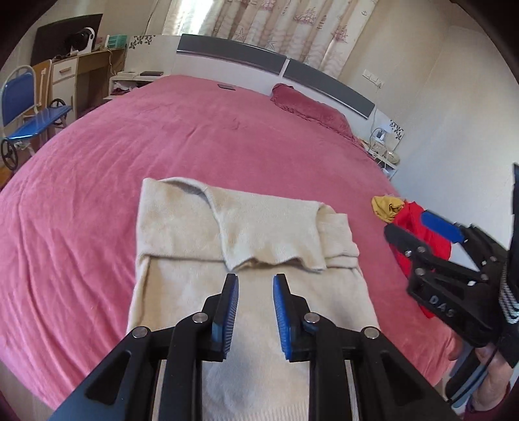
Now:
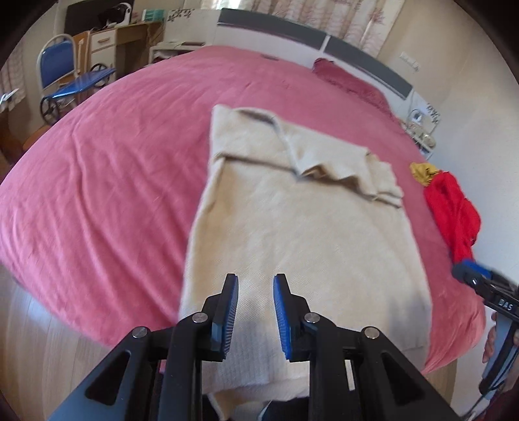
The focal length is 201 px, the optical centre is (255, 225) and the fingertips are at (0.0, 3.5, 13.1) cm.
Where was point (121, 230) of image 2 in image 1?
[70, 338]
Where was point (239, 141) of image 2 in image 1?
[164, 233]
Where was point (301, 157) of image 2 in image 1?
[233, 245]
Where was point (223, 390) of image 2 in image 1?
out of view
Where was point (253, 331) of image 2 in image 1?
out of view
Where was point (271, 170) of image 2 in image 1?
[200, 265]
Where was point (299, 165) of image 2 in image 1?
[229, 260]
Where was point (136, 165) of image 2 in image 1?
[72, 262]
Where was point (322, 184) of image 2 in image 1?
[258, 270]
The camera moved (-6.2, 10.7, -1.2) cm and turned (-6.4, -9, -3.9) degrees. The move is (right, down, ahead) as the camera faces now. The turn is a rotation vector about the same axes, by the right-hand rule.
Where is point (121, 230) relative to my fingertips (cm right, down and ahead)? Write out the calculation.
Same point in image 1: (70, 338)
Lens distortion: too large to triangulate
Estimated depth ~ 20.4 cm
Right of the camera ~ -16.2 cm
Down from the camera ~ 0.6 cm
From the fingertips = (right, down, depth) - fingertips = (-16.2, 0.6, 20.4) - (0.0, 3.5, 13.1) = (-16.2, -2.9, 7.3) cm
Between the fingers? no
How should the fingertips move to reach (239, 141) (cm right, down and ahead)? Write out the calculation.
Same point in image 1: (164, 233)
Lens distortion: too large to triangulate
Estimated depth ~ 30.1 cm
Right of the camera ~ -2.6 cm
Down from the camera ~ -13.4 cm
From the fingertips = (right, down, depth) - fingertips = (-2.6, -13.4, 30.1) - (0.0, 3.5, 13.1) = (-2.6, -16.9, 17.0) cm
Between the fingers? no
